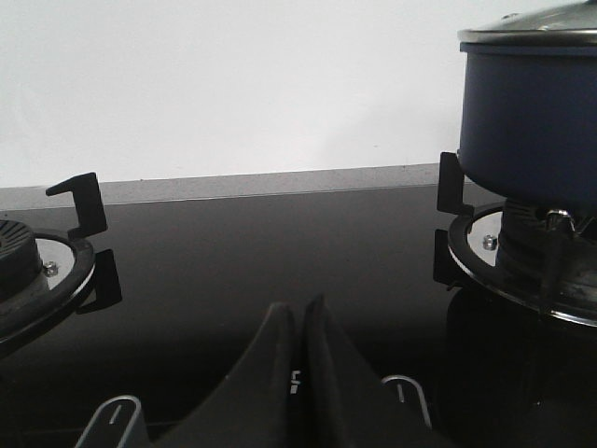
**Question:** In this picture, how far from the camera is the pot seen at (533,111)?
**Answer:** Close to 24.2 cm.

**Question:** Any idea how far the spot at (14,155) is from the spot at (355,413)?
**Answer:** approx 59.6 cm

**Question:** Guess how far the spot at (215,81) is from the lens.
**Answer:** Maybe 52.1 cm.

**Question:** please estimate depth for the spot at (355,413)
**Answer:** 7.1 cm.

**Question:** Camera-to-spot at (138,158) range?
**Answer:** Looks like 55.1 cm.

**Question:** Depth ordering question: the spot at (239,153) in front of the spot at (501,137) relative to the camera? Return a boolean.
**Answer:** false

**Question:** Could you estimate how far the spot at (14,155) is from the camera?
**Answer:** It's about 54.8 cm away.

